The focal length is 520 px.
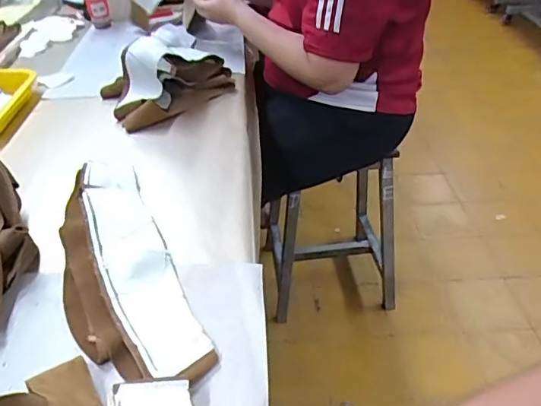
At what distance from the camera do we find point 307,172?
3.771ft

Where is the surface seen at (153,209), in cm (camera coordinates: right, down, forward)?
(-15.4, 0.9, 69.1)

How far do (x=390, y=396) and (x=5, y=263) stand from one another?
3.449 feet

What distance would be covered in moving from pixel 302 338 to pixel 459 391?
0.418 m

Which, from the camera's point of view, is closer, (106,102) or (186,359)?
(186,359)

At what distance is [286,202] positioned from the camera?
1.307 m

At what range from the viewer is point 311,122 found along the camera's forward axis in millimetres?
1085

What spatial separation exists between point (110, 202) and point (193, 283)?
0.179 m

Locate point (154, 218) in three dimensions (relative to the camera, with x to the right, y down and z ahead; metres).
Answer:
(-0.149, 0.020, 0.672)

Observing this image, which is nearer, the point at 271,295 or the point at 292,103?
the point at 292,103

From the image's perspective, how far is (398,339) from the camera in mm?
1439

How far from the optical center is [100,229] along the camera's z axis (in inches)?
25.01

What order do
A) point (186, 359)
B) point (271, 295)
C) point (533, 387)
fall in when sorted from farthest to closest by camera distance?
point (271, 295), point (186, 359), point (533, 387)

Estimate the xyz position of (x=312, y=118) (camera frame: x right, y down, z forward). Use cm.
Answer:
(8.7, -17.5, 108.0)

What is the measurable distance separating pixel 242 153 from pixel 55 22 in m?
0.755

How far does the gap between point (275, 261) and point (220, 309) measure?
99.5 cm

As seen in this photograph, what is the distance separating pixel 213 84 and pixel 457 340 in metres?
0.961

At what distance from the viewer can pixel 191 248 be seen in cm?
64.5

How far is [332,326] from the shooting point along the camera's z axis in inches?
57.22

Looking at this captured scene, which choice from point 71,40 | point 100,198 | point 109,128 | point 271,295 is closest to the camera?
point 100,198

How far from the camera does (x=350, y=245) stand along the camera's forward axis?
5.177ft

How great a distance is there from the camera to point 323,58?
0.972 m

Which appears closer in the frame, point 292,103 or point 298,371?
point 292,103
